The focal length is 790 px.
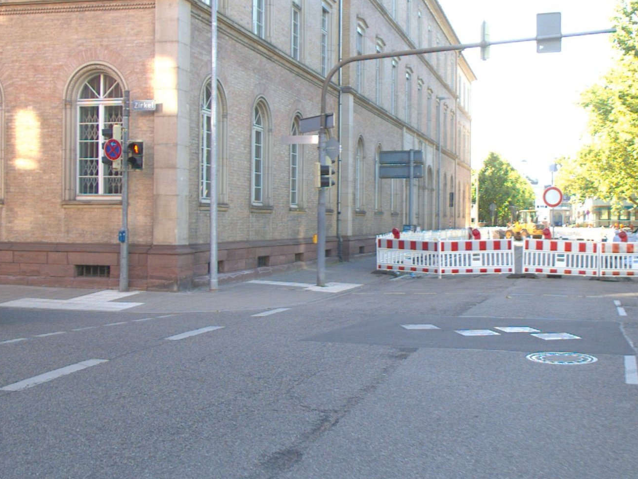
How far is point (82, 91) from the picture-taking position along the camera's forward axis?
1761 cm

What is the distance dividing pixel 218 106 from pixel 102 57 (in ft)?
9.86

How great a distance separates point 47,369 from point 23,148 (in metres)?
10.7

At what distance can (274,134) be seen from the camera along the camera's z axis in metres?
22.2

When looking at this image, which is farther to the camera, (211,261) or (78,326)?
(211,261)

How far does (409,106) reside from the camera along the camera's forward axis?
132 ft

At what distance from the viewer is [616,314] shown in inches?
496

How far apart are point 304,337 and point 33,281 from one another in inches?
377

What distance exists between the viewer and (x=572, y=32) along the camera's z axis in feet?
58.0

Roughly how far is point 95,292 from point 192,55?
205 inches

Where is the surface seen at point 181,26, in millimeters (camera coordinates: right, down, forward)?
(-2846, -4227, 16626)

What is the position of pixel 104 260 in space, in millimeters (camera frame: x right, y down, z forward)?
(-4530, 424, 17194)

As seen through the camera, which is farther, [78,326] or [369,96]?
[369,96]

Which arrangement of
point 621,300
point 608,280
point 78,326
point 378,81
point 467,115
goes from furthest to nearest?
point 467,115 → point 378,81 → point 608,280 → point 621,300 → point 78,326

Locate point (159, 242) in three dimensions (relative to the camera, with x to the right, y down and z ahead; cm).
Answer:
(-332, 5, 1683)

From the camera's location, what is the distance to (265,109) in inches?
857

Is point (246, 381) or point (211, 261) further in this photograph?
point (211, 261)

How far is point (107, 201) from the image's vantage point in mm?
17165

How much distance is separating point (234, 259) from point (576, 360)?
12099 mm

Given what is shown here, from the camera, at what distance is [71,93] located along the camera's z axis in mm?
17446

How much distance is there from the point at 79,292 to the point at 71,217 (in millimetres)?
1679

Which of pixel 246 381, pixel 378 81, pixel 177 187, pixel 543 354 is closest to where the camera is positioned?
pixel 246 381

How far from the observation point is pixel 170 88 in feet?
54.6
